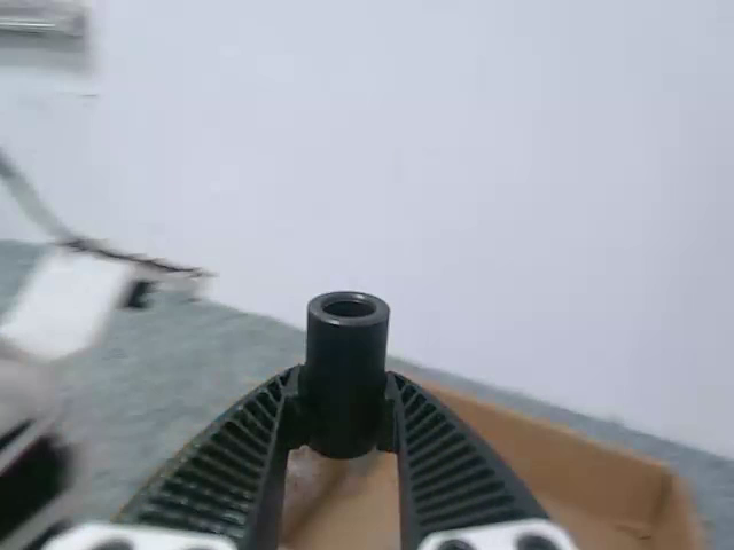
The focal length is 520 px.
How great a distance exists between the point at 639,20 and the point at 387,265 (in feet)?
0.82

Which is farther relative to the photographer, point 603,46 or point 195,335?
point 195,335

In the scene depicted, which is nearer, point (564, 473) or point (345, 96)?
point (564, 473)

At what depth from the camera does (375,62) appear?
408mm

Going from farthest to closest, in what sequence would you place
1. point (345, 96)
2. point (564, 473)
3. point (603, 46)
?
point (345, 96)
point (603, 46)
point (564, 473)

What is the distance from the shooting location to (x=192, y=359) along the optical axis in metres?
0.40

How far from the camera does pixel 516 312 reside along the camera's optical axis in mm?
415

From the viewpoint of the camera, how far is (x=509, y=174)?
394 millimetres

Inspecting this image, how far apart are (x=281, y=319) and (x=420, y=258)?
0.493ft

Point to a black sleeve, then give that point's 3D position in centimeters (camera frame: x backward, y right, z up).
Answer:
(348, 354), at (-11.0, -0.6, -1.7)

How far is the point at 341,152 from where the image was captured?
435 millimetres

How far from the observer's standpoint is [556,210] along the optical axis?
38.9 centimetres

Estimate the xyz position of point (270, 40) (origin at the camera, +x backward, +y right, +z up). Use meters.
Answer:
(-0.434, -0.091, 0.197)

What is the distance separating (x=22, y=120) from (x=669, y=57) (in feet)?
1.98

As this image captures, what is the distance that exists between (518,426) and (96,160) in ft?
1.55

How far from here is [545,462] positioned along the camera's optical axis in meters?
0.30

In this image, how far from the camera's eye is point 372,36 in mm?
405

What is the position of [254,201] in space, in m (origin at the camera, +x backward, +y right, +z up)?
(-0.472, -0.113, 0.068)
